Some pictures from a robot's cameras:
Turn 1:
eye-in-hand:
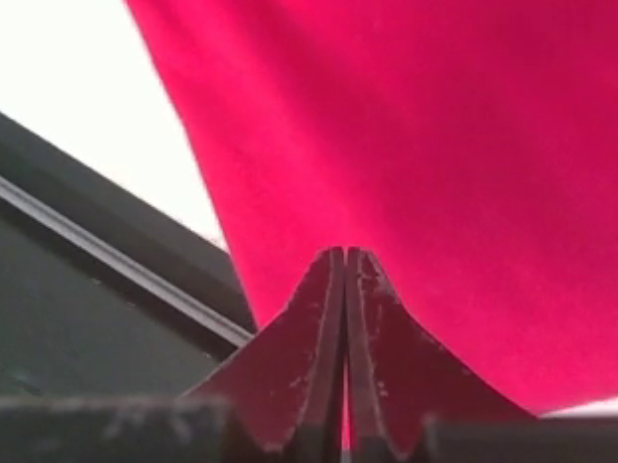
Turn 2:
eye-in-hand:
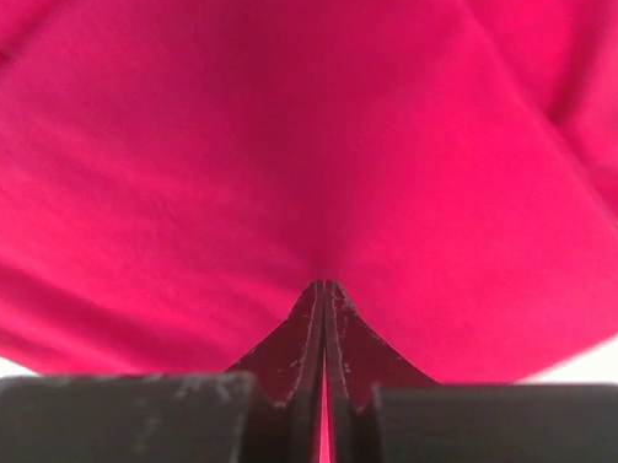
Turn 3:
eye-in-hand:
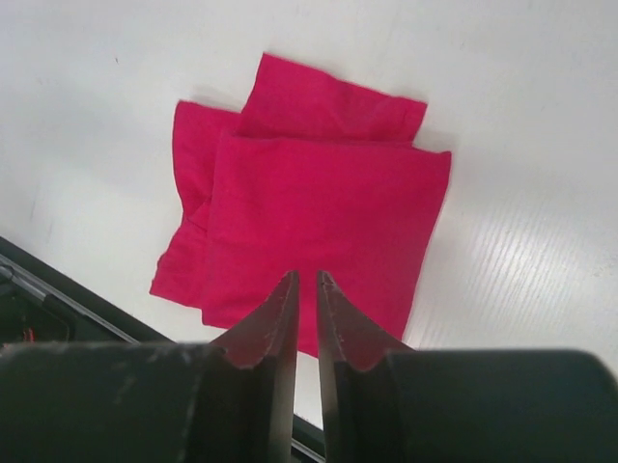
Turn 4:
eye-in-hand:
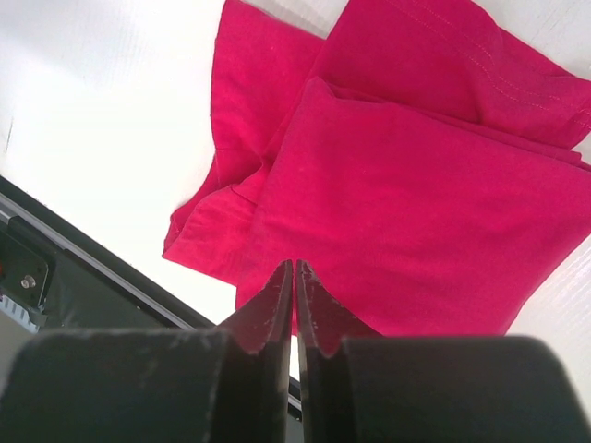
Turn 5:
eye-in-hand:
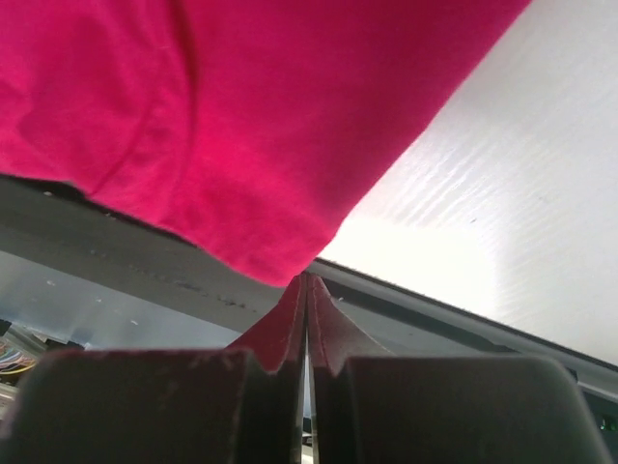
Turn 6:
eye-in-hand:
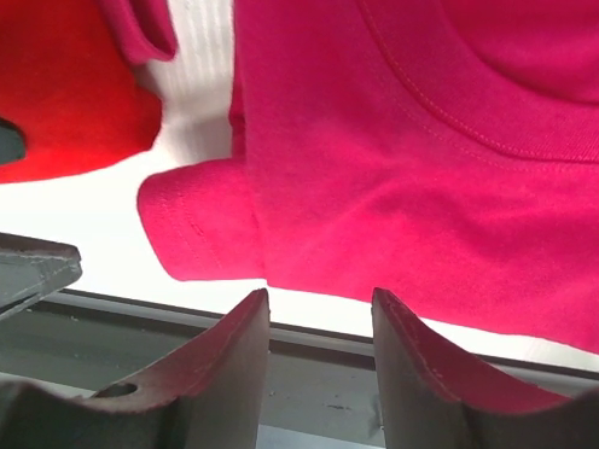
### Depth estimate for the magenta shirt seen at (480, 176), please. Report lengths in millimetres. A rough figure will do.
157

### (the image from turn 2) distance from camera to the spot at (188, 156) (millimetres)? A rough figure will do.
141

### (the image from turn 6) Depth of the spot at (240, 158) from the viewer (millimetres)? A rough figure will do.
167

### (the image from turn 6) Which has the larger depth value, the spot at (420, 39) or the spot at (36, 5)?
spot at (36, 5)

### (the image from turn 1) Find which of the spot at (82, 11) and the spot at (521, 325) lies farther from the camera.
spot at (82, 11)

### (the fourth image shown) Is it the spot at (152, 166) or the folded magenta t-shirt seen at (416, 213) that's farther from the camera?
spot at (152, 166)

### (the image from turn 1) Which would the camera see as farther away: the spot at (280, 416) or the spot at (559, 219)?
spot at (559, 219)

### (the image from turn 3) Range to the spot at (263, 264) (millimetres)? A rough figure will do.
336

